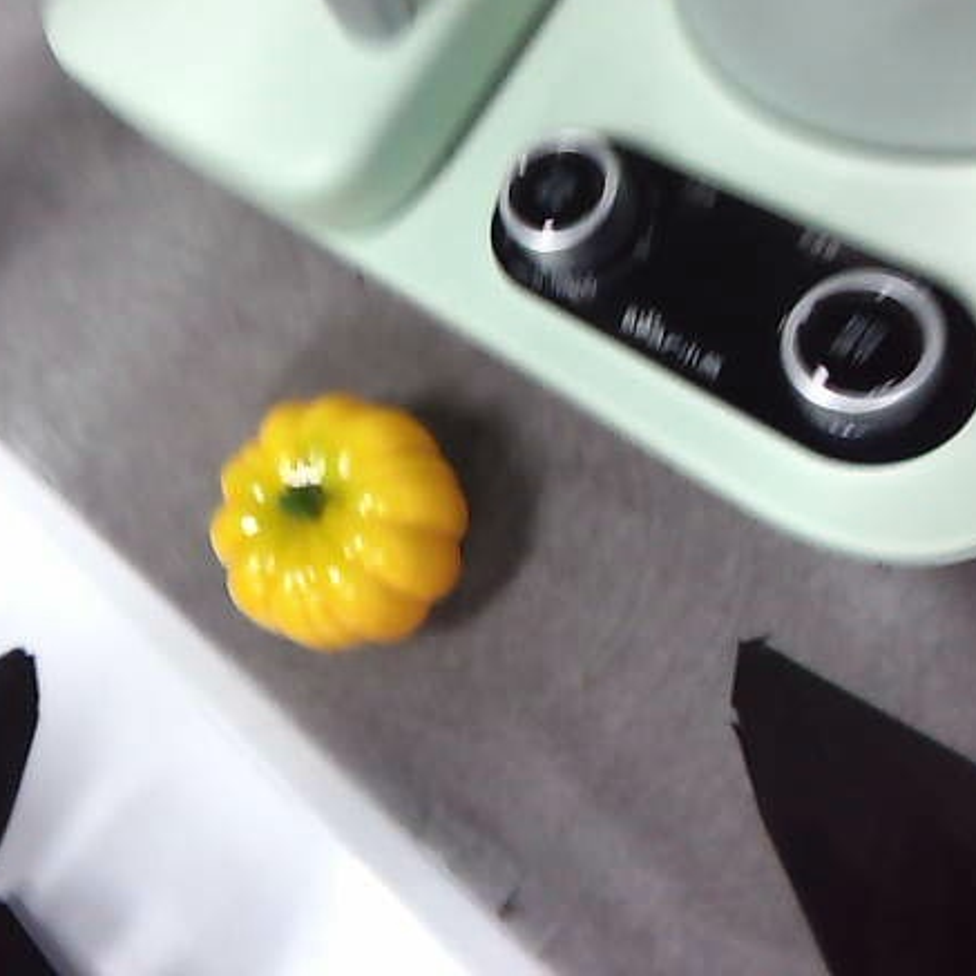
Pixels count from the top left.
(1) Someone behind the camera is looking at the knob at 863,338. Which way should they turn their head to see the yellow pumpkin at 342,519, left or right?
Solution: Left.
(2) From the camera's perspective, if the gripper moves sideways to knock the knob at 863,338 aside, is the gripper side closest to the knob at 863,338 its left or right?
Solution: Right.
